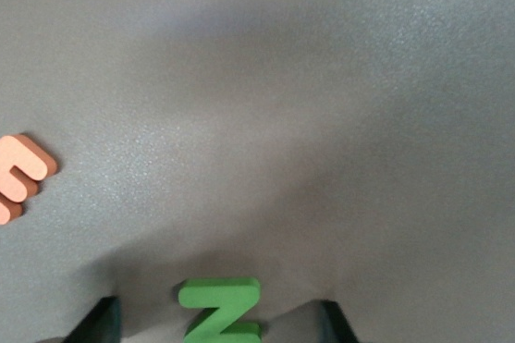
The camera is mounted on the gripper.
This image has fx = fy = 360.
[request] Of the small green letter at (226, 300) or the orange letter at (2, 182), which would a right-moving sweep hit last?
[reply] The small green letter
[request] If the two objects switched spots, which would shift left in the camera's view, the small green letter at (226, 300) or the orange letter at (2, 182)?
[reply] The small green letter
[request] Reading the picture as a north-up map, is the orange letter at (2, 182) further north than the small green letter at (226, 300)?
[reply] Yes
